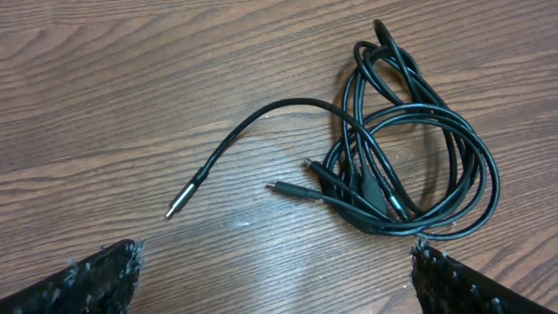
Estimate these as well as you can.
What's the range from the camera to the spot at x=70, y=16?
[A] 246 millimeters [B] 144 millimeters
A

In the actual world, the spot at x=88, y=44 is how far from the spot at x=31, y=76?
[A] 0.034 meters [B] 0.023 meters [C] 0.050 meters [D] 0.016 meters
C

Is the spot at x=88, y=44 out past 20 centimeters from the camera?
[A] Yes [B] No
A

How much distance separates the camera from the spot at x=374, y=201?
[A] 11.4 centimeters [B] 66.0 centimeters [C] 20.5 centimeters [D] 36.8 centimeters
C

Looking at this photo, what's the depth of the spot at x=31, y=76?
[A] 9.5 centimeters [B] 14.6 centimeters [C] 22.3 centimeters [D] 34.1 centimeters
C

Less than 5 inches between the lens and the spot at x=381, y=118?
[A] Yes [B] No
B

